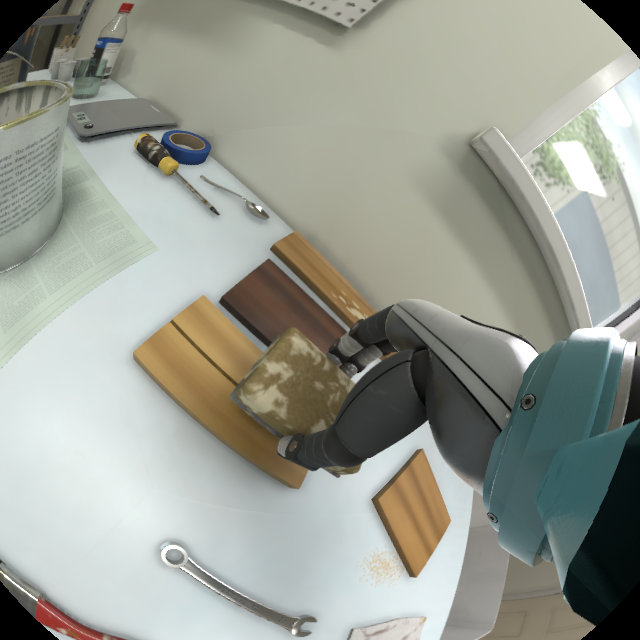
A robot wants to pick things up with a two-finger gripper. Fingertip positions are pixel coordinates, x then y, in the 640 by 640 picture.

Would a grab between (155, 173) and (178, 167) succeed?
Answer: Yes

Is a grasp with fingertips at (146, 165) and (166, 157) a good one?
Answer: Yes

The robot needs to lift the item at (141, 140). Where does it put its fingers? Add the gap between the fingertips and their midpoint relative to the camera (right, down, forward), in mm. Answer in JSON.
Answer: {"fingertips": [[160, 179], [181, 170]], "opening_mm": 49, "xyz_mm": [-218, -214, 277]}

